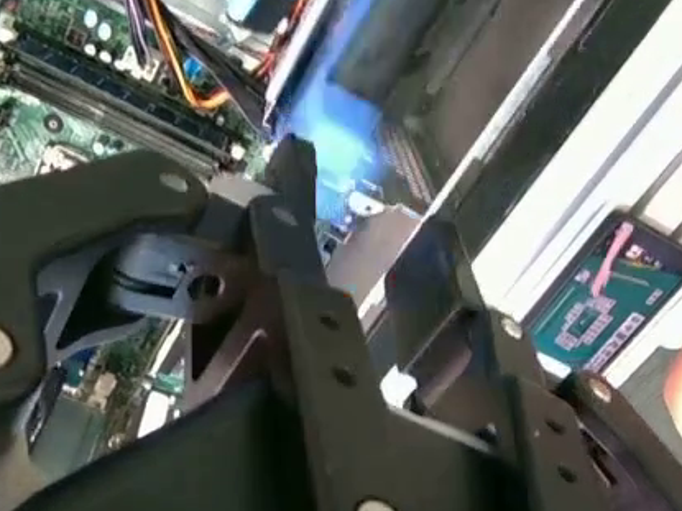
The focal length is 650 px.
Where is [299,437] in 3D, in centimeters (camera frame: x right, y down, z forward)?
(-0.5, 2.0, 7.1)

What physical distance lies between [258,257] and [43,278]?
3.2 centimetres

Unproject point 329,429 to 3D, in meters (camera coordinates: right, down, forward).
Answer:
(-0.001, 0.019, 0.071)

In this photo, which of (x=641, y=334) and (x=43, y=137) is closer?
(x=43, y=137)

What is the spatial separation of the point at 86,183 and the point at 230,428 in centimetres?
4.4

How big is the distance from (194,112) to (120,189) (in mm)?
302

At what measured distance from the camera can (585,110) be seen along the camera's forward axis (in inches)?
9.51

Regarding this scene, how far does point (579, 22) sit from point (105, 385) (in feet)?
1.255

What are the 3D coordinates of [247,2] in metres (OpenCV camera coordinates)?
(-0.026, -0.071, 0.180)

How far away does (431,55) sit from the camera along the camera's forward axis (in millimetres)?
398

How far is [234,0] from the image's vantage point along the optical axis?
0.182m

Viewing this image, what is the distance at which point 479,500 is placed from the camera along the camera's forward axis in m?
0.082

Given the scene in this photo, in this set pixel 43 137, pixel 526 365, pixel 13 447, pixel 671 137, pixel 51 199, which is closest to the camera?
pixel 13 447

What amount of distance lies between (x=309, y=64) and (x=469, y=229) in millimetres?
90

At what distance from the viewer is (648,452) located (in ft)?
0.345

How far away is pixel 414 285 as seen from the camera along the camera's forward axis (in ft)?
0.463

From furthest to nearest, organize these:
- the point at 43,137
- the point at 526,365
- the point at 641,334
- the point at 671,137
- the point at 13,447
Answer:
the point at 641,334, the point at 671,137, the point at 43,137, the point at 526,365, the point at 13,447

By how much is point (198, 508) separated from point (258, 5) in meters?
0.151

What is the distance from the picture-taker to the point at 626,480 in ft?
0.338

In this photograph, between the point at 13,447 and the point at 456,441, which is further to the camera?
the point at 456,441

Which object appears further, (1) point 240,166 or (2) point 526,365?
(1) point 240,166

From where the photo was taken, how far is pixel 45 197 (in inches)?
3.45

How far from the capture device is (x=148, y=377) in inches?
15.97
